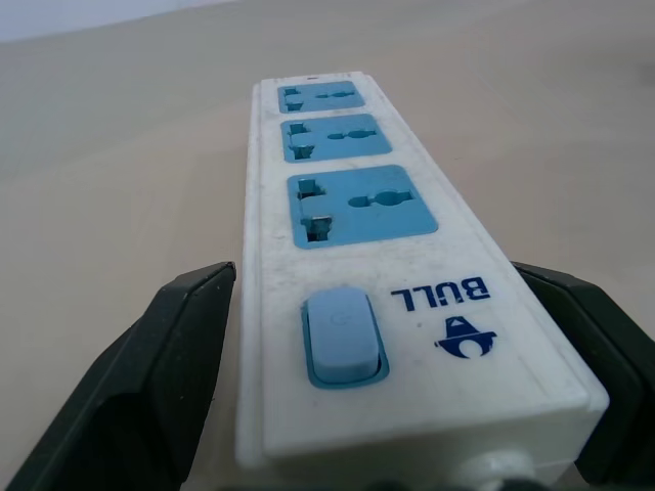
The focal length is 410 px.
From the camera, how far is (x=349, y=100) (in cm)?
15.3

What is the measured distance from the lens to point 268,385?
0.063 m

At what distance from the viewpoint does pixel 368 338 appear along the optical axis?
0.218 feet

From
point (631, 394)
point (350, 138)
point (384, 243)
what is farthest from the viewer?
point (350, 138)

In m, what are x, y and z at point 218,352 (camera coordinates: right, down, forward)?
(-0.024, 0.024, 0.090)

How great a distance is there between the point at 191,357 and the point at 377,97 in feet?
0.405

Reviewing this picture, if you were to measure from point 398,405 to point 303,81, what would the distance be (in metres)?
0.146

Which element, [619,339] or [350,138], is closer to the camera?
[619,339]

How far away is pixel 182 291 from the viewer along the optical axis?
7.9cm

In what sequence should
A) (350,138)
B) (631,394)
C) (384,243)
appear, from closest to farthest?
(631,394) → (384,243) → (350,138)

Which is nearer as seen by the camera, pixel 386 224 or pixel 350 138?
pixel 386 224

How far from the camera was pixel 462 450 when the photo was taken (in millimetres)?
63

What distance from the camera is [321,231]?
0.098 meters

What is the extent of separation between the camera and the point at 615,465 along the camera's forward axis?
0.064m

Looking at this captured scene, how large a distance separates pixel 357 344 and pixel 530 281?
0.046 m

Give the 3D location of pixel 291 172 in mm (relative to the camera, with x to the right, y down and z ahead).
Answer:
(-10, -21, 113)

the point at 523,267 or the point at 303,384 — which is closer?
the point at 303,384

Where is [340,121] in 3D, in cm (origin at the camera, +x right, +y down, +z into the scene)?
(0.4, -4.3, 13.8)

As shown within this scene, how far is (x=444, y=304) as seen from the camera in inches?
2.90

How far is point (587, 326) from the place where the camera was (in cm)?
6.9

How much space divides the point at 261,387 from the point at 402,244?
0.042 meters

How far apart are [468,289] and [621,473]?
3.7 centimetres
